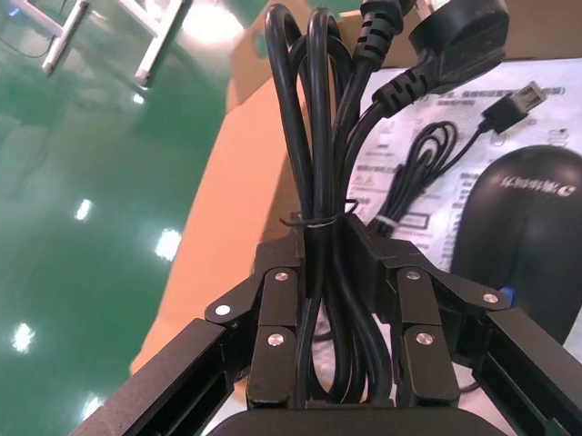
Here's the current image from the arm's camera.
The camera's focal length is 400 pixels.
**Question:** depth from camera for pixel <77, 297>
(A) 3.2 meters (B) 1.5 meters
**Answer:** B

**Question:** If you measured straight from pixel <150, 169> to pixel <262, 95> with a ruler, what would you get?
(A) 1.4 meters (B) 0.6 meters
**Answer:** A

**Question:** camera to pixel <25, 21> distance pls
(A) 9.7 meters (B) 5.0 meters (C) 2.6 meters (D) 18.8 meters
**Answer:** C

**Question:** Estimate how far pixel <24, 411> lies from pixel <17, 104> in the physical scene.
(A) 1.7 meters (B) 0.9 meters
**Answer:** A

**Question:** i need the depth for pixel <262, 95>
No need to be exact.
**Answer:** 0.3 meters.

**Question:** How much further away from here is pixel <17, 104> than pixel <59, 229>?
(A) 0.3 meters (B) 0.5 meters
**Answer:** B

